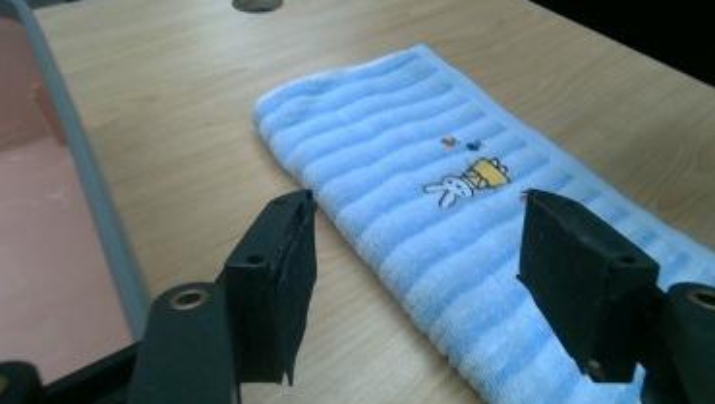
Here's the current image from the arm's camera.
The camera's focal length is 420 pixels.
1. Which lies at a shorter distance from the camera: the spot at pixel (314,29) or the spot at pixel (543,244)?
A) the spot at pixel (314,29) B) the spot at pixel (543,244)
B)
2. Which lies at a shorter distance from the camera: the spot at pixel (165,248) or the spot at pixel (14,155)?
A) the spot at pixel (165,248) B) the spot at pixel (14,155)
A)
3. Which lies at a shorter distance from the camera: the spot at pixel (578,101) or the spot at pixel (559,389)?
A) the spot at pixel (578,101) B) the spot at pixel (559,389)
B)
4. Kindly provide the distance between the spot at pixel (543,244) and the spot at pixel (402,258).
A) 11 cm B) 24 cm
A)
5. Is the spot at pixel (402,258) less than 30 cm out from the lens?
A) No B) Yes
B)
